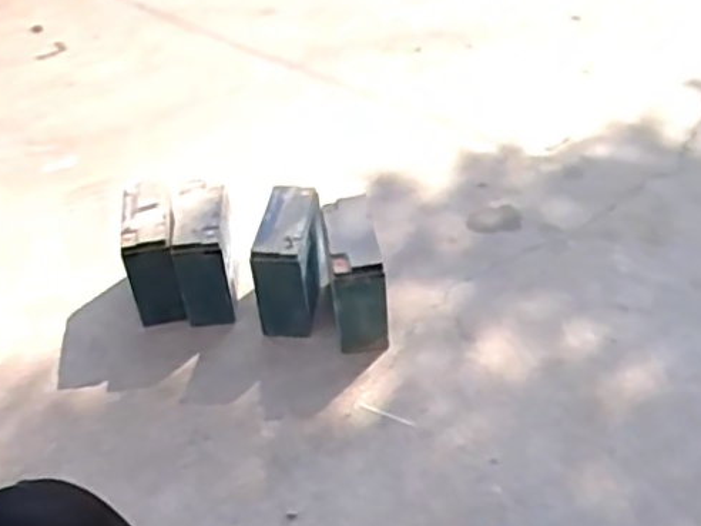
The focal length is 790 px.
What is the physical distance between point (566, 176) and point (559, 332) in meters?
0.48

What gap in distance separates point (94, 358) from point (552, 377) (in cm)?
67.8

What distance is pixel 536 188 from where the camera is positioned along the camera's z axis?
5.178 ft

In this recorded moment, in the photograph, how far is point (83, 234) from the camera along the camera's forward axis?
53.41 inches

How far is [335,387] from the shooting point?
115.6 cm

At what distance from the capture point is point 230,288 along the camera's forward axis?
124.1 centimetres

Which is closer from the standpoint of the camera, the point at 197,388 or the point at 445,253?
the point at 197,388

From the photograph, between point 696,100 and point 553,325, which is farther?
point 696,100

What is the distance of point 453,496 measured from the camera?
1000mm

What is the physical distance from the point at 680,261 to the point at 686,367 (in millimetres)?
251

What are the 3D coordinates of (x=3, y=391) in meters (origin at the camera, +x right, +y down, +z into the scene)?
(-0.515, 0.191, 1.144)

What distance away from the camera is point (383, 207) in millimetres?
1506

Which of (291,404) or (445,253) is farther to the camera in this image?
(445,253)

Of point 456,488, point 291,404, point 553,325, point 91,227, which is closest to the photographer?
point 456,488

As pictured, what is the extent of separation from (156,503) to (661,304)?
0.81m

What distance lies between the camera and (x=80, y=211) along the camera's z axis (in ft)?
4.75

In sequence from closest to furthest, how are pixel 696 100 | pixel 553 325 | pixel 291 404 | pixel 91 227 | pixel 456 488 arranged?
1. pixel 456 488
2. pixel 291 404
3. pixel 553 325
4. pixel 91 227
5. pixel 696 100

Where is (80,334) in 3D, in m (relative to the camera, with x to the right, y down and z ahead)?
(-0.423, 0.112, 1.215)

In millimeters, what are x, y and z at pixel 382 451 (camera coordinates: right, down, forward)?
(42, 251, 1064)

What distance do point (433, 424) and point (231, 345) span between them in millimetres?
330

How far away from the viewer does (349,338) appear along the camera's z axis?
1200 millimetres

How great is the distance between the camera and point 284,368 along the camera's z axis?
3.878ft

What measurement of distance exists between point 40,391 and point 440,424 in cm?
58.6
